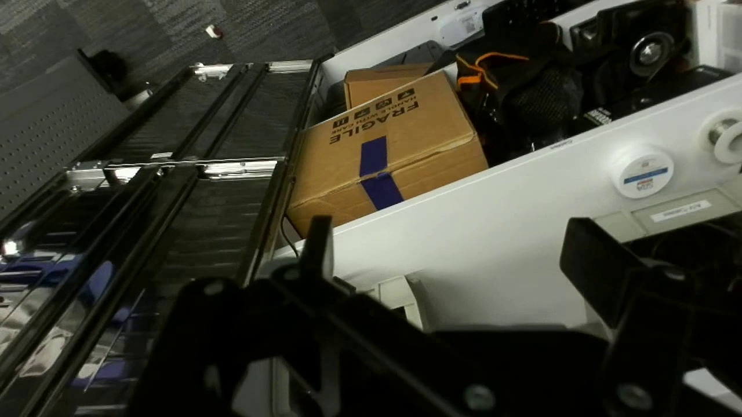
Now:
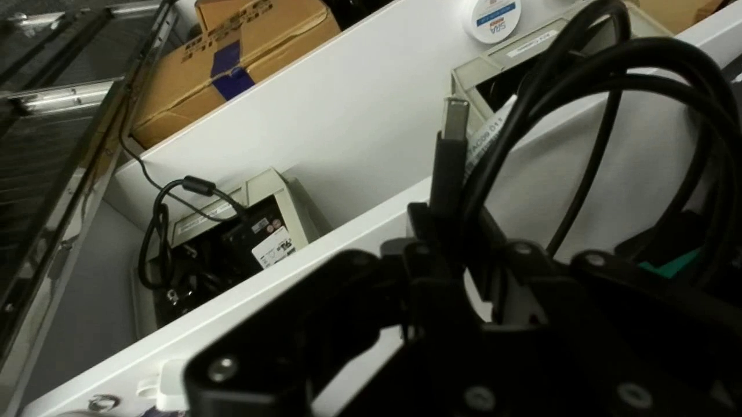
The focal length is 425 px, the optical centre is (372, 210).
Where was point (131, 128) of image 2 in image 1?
[286, 207]
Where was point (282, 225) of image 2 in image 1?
hidden
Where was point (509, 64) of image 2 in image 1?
[654, 230]
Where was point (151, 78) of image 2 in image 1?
[302, 151]
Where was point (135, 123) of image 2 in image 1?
[290, 203]
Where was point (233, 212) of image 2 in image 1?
hidden
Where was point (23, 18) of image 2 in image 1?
[200, 66]
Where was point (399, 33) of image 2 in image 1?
[543, 176]
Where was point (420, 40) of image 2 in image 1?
[563, 184]
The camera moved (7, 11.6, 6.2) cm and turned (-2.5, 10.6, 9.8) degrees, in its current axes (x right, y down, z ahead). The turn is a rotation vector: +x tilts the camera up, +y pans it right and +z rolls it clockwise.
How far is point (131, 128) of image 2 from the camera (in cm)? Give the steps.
In image 1: (286, 207)
Lens distortion: small
Without the rotation = (286, 207) rotated by (2.5, -10.6, -9.8) degrees = (199, 210)
Disparity in y = 210 - 128 = 82 px
Pixels from centre = 210 - 210 = 0 px
Depth = (focal length × move down - pixels from centre × move ahead) / disparity = (425 × 11.6 - 0 × 6.2) / 82 = (4930 - 0) / 82 = 4930 / 82 = 60.1 cm
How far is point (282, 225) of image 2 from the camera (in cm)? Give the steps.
In image 1: hidden, so can't triangulate
Estimated depth ≈ 48.8 cm
